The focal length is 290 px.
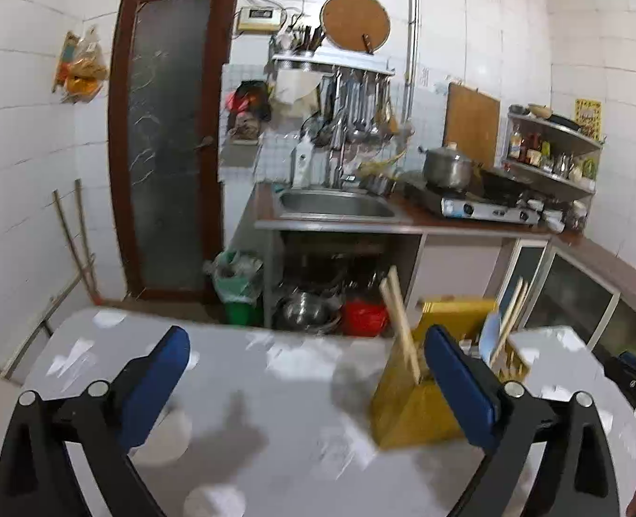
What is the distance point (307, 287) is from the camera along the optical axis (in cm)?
142.1

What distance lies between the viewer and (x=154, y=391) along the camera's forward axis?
7.7cm

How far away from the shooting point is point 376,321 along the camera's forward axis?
1273 mm

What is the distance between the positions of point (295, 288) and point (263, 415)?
3.602 feet

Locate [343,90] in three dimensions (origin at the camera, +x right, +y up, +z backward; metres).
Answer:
(0.128, 0.798, -1.224)

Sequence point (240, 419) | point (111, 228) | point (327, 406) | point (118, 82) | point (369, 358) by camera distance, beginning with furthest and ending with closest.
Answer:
point (111, 228), point (118, 82), point (369, 358), point (327, 406), point (240, 419)

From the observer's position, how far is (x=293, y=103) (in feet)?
3.688

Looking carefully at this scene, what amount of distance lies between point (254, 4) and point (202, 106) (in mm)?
595

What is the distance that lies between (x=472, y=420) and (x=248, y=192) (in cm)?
146.5

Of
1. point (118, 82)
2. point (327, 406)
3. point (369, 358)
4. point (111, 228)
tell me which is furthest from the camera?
point (111, 228)

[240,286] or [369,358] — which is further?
[240,286]

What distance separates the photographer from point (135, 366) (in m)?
0.076

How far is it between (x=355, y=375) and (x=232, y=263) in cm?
101.6

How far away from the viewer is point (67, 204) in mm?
1099

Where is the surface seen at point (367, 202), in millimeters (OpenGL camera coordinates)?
(216, 244, -1248)

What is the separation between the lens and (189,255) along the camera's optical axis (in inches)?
60.49

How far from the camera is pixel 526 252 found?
1230mm

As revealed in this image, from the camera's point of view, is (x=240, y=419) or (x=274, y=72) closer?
(x=240, y=419)

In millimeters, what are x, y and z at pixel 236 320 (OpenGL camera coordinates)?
(-383, -294, -1323)

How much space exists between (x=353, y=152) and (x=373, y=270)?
604 mm

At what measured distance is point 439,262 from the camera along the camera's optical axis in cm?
118.8

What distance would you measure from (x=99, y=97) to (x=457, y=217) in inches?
73.27

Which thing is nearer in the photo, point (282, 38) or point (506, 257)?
point (282, 38)
